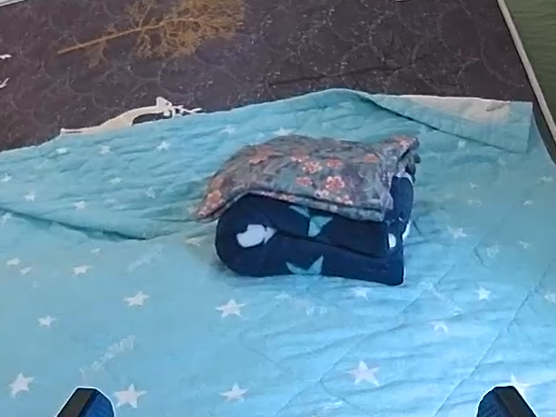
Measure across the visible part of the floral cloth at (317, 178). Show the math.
Physical span ≈ 20.0 cm
Edge pixels: (212, 178), (393, 178)
Apparent span = 393 - 212 = 181 px
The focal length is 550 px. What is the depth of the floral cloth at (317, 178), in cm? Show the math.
Distance = focal length · physical span / apparent span = 550 · 20.0 / 181 = 60.8 cm
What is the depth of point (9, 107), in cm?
110.4
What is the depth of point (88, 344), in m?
0.490
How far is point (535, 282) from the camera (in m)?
0.592
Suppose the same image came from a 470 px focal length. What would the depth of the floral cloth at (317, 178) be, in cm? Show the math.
Distance = focal length · physical span / apparent span = 470 · 20.0 / 181 = 51.9 cm
